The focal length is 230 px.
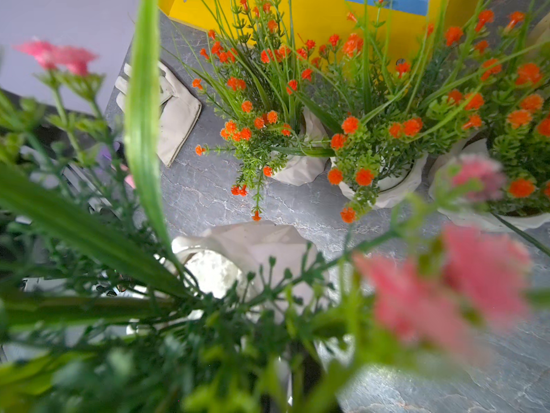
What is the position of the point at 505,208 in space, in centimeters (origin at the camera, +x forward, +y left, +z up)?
(15.1, -15.2, -0.1)

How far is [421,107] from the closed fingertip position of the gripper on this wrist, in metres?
0.136

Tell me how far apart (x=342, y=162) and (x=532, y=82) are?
9.4cm

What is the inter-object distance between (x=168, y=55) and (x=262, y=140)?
0.404 meters

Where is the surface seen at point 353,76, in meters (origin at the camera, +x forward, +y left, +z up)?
(0.144, -0.050, 0.077)

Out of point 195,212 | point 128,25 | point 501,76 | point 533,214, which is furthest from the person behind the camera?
point 128,25

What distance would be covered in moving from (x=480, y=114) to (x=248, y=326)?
154mm

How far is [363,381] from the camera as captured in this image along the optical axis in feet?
0.896

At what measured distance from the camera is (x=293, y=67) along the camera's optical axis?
16.6 centimetres

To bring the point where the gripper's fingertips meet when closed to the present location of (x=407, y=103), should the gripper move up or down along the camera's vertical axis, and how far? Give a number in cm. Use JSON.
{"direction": "up", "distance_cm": 10.6}

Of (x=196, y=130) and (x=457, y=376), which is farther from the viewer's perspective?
(x=196, y=130)

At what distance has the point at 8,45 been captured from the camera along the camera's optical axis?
41.7cm

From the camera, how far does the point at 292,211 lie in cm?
32.4

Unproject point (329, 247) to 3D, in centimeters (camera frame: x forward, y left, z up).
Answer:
(29.9, -7.1, -4.9)

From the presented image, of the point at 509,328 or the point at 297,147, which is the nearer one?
the point at 297,147

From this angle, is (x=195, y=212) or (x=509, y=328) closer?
(x=509, y=328)

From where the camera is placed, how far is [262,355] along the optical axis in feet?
0.237

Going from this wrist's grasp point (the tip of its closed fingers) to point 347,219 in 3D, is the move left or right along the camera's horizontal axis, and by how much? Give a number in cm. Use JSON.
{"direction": "right", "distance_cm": 3.8}

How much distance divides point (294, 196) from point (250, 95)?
0.532 feet

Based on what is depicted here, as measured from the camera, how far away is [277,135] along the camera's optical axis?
191mm

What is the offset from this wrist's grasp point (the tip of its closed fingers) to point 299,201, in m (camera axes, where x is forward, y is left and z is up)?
(0.224, -0.033, 0.055)

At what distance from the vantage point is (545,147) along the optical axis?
116 mm

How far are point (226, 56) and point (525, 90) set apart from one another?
19.0 centimetres

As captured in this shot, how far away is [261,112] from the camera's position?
0.189 m

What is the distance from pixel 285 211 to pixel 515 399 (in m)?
0.287

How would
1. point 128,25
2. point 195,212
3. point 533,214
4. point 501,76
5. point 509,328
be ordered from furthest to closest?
point 128,25, point 195,212, point 509,328, point 533,214, point 501,76

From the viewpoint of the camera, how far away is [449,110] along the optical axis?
123mm
